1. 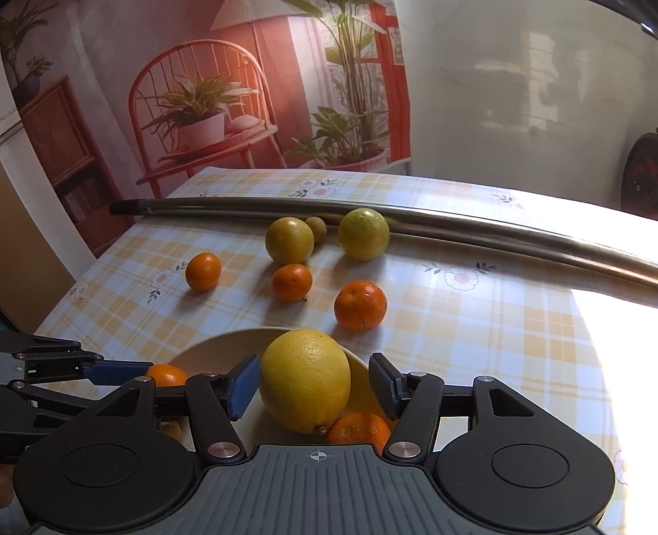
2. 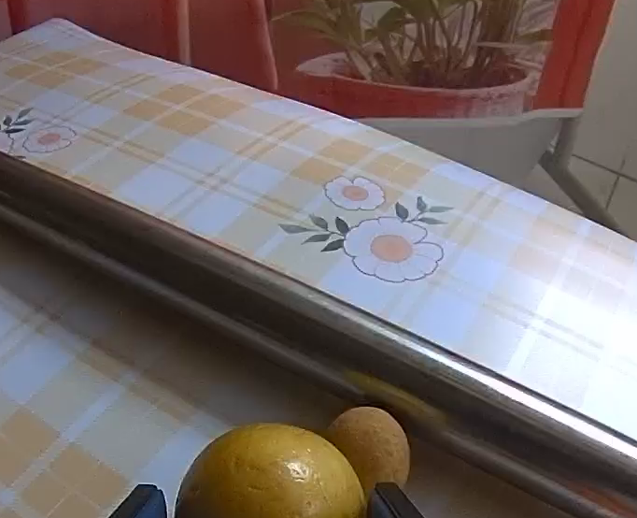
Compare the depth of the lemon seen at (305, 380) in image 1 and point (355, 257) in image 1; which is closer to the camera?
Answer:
lemon seen at (305, 380) in image 1
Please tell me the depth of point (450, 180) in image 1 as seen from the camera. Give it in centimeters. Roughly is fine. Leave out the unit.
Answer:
126
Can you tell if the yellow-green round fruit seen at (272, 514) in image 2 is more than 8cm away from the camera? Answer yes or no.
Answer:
Yes
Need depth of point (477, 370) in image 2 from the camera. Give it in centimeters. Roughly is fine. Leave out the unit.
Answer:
19
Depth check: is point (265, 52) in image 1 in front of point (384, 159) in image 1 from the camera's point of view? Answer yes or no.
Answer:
Yes
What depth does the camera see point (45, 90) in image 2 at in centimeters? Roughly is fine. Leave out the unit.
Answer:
37
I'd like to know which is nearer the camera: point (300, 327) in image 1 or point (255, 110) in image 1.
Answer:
point (300, 327) in image 1
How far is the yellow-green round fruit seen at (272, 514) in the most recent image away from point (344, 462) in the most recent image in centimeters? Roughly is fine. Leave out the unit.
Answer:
2
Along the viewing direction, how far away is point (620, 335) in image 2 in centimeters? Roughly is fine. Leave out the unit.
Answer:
25
